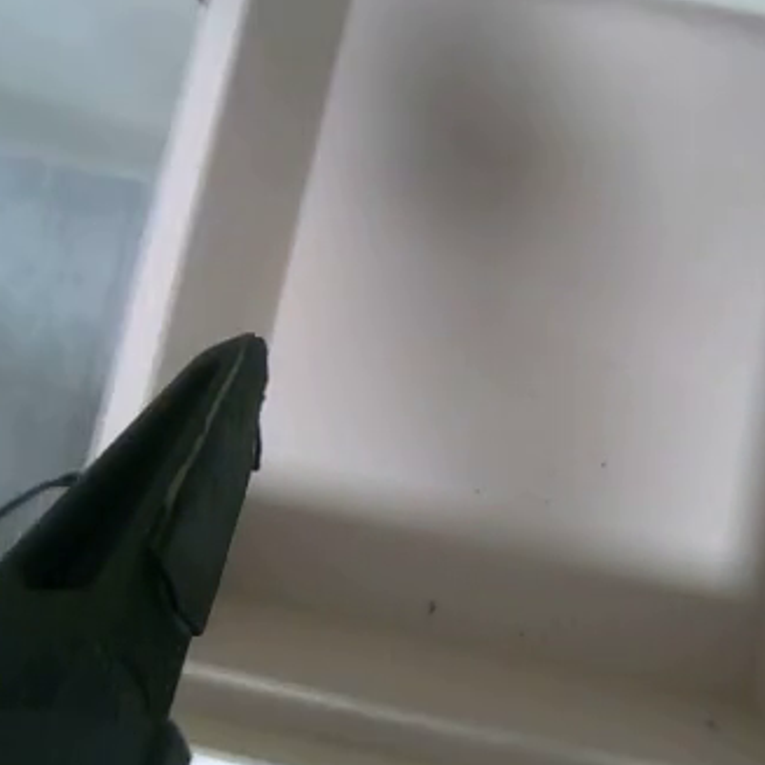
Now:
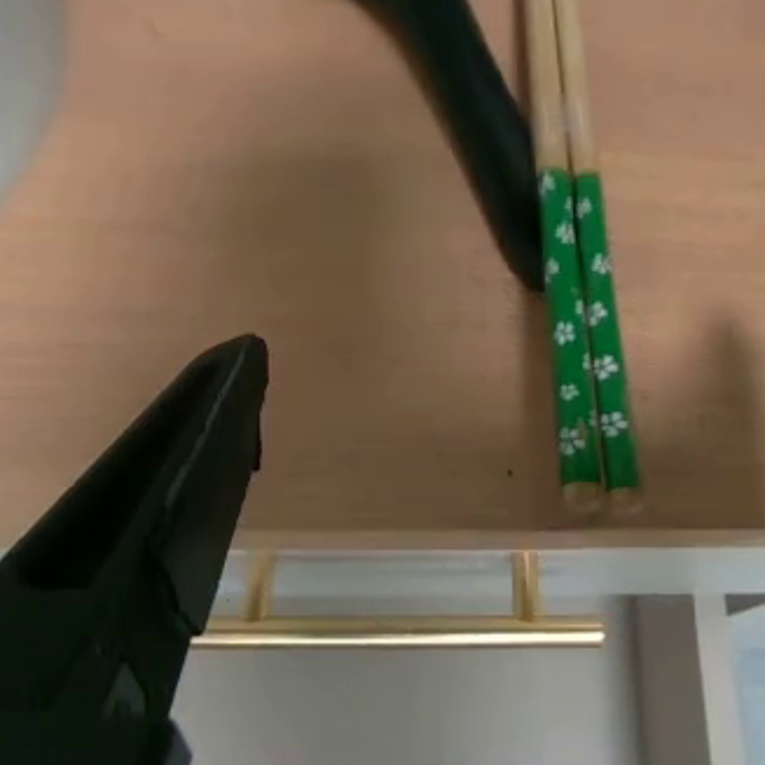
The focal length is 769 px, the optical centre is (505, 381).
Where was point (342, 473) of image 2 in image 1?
out of view
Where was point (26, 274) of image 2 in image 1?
out of view
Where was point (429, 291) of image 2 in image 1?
out of view
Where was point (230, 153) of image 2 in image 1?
out of view
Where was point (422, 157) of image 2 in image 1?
out of view
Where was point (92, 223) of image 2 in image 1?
out of view
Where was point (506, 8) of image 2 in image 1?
out of view
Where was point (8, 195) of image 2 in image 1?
out of view
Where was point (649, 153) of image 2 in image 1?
out of view
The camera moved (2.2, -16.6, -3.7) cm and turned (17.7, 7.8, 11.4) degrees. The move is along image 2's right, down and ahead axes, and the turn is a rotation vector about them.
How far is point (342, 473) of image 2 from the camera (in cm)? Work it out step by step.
Same point in image 1: out of view, so can't triangulate
Estimated depth ≈ 16.5 cm
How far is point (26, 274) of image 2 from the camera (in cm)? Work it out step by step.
Same point in image 1: out of view, so can't triangulate
Estimated depth ≈ 17.9 cm
